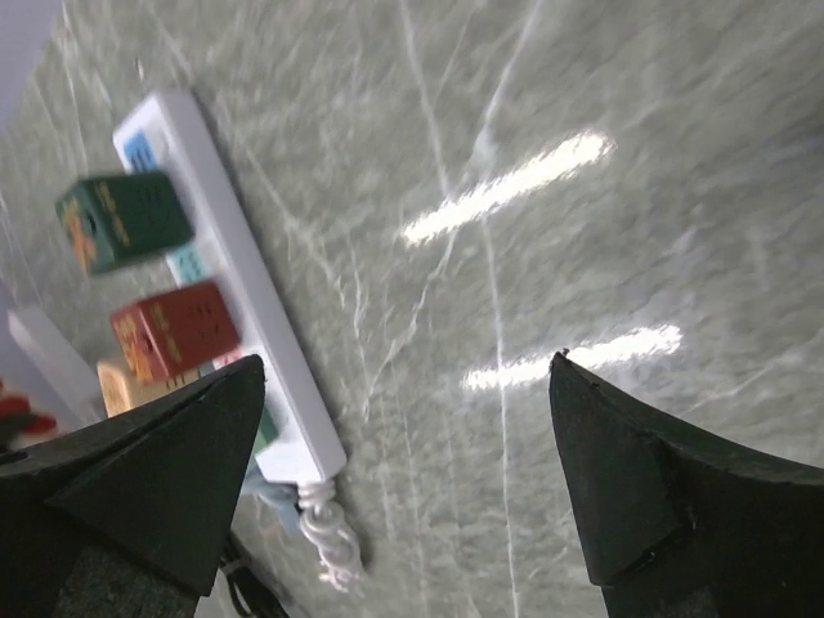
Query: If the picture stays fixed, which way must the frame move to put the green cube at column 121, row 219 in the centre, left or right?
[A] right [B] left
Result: [B]
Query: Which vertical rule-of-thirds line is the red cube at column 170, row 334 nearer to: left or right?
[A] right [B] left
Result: [B]
